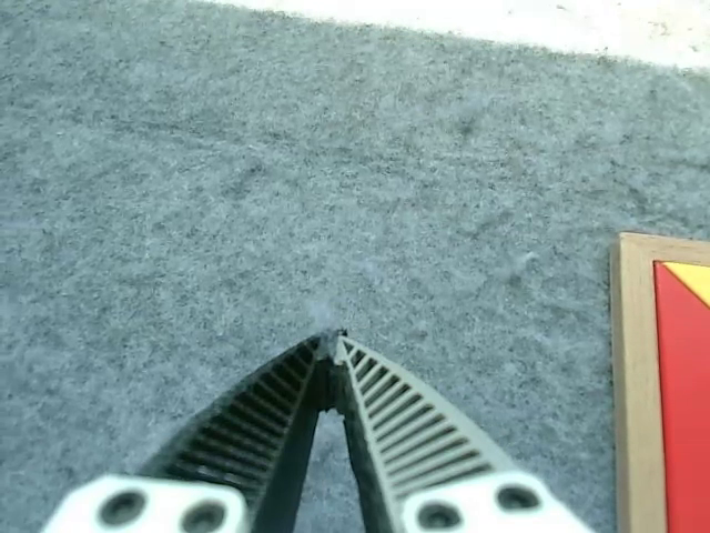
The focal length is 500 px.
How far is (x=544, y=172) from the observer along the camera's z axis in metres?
0.190

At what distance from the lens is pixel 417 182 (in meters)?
0.192

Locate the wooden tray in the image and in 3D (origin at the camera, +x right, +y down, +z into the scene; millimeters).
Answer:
(635,379), at (84, 33, 151)

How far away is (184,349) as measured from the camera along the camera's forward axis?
172 mm

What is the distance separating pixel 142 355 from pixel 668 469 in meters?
0.166

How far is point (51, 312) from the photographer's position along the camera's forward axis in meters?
0.183

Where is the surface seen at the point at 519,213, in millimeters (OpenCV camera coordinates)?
(61, -20, 184)

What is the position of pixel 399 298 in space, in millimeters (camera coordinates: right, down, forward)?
(16, 10, 174)

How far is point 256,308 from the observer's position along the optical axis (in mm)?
176

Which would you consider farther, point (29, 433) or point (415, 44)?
point (415, 44)

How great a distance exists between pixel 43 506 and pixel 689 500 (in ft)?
0.625

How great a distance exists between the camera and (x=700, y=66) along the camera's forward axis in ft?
0.674

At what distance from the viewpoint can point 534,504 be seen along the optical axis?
0.235ft

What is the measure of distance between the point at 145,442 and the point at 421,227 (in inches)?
4.65

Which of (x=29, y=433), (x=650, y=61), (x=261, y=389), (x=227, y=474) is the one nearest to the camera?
(x=227, y=474)

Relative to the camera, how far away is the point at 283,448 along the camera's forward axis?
0.089 meters

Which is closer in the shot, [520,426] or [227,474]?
[227,474]
